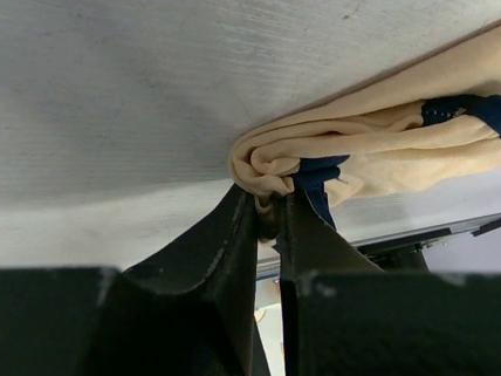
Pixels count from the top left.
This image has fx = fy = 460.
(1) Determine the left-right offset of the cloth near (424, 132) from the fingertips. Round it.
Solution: 0.04 meters right
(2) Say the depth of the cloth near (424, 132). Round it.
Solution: 0.13 meters
